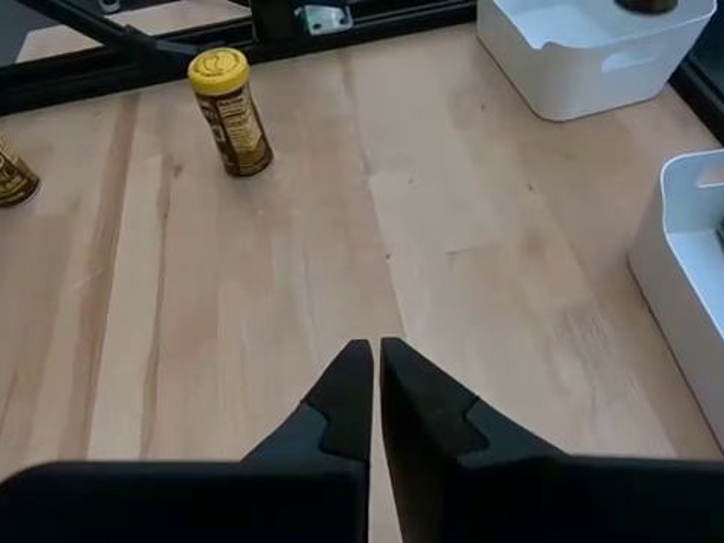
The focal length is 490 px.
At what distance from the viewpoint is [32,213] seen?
1.499 feet

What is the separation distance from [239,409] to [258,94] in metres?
0.35

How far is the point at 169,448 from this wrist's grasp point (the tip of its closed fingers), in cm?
27.1

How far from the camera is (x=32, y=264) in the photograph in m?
0.42

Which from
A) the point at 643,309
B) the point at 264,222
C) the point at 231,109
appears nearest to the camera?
the point at 643,309

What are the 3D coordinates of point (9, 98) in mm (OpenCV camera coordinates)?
(-417, -205, 543)

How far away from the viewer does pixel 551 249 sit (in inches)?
15.42

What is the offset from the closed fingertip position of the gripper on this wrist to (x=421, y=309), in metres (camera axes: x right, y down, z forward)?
(0.041, 0.010, 0.260)

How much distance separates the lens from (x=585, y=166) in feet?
1.43

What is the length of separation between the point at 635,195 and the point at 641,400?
6.98 inches

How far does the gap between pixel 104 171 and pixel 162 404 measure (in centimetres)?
27.3

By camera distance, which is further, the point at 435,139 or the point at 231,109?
the point at 435,139

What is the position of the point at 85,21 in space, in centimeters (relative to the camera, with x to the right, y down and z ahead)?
(-28.9, -26.1, 48.6)

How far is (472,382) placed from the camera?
0.34 metres

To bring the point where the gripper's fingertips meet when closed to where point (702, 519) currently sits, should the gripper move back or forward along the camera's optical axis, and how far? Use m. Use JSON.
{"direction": "back", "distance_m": 0.072}

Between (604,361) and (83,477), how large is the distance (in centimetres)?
35.8

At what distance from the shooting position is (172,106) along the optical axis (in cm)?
53.4

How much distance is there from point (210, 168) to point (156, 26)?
0.30 m

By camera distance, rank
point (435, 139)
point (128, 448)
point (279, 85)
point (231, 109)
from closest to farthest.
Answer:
1. point (128, 448)
2. point (231, 109)
3. point (435, 139)
4. point (279, 85)

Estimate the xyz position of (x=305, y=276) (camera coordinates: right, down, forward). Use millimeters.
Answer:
(-47, 4, 393)

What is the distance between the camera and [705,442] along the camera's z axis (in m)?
0.31

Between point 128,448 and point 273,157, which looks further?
point 273,157

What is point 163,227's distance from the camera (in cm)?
43.4

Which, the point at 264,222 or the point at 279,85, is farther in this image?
the point at 279,85

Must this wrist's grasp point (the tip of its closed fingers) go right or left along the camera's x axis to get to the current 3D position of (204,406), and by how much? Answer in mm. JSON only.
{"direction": "left", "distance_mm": 115}

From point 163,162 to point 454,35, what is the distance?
1.160 ft

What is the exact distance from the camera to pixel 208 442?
0.32 m
